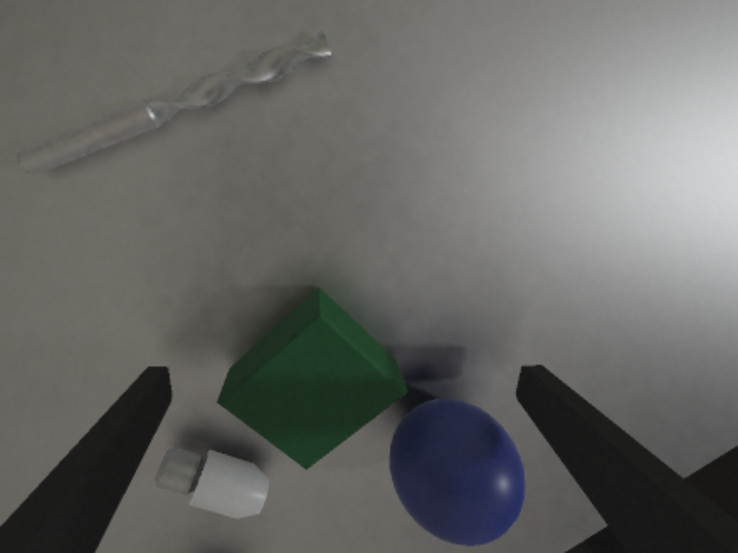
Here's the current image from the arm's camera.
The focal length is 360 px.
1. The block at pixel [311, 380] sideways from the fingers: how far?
Left 1.1 centimetres
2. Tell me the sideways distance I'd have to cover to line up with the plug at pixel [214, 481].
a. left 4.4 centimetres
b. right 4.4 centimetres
a
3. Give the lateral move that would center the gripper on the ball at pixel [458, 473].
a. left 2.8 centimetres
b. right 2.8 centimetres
b
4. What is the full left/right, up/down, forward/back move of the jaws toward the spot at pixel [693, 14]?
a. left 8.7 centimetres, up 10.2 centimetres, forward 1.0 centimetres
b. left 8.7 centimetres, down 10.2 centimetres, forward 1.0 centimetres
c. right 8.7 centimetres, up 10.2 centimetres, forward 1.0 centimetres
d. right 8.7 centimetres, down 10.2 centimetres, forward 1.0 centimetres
c
